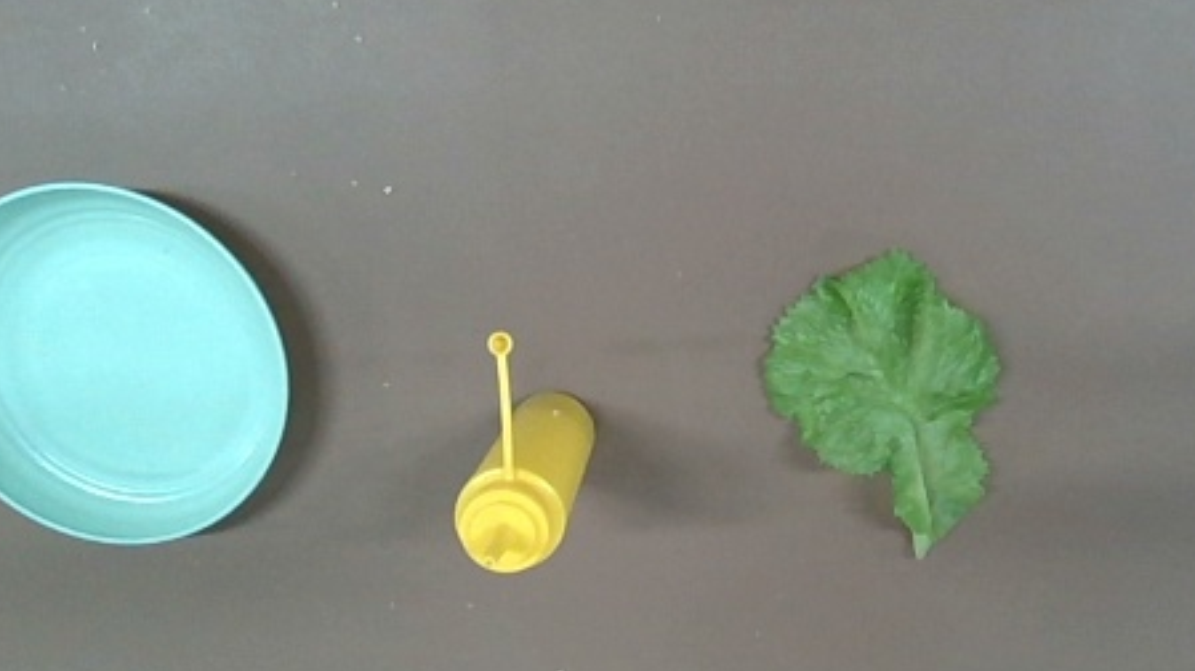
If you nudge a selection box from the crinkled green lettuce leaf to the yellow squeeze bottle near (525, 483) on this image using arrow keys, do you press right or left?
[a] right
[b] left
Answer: b
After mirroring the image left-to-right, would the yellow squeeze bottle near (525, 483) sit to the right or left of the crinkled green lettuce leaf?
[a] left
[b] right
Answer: b
